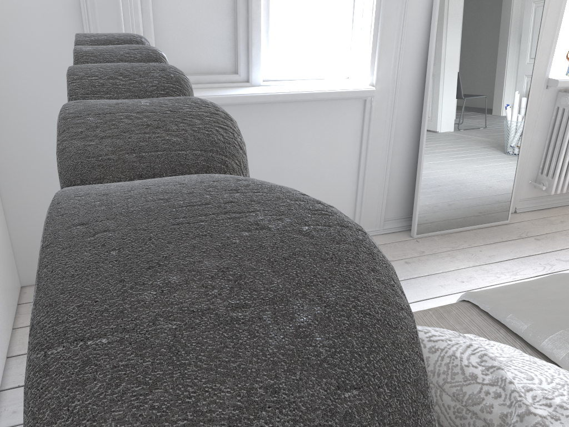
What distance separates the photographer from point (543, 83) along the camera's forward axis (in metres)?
2.75

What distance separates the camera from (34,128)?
1961 mm

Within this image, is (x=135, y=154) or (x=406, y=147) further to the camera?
(x=406, y=147)

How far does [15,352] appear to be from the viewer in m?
1.80

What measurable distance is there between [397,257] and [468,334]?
5.12 feet

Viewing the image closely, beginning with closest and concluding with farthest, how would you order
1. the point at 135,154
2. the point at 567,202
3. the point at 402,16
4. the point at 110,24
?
the point at 135,154
the point at 110,24
the point at 402,16
the point at 567,202

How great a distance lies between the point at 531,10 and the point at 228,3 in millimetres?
1542

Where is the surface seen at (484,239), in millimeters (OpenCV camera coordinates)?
(1109, 153, 2728)

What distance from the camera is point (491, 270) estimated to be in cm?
242

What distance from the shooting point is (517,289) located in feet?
4.20

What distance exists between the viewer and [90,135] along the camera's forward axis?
25 centimetres

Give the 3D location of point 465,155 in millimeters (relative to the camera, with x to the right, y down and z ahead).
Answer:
(977, -301, 2660)

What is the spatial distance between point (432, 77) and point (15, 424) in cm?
223

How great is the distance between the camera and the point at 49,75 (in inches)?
75.0

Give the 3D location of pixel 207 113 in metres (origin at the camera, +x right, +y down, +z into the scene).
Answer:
(-0.05, -0.06, 0.29)

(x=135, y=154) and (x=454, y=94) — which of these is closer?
(x=135, y=154)

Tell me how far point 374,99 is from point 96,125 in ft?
7.47

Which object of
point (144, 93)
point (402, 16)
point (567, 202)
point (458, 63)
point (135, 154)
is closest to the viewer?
point (135, 154)

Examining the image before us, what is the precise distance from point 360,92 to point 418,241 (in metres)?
0.90

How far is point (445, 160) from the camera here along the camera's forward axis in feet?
8.61

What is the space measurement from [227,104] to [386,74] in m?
0.82

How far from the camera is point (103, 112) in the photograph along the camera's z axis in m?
0.28

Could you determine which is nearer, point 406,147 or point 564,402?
point 564,402
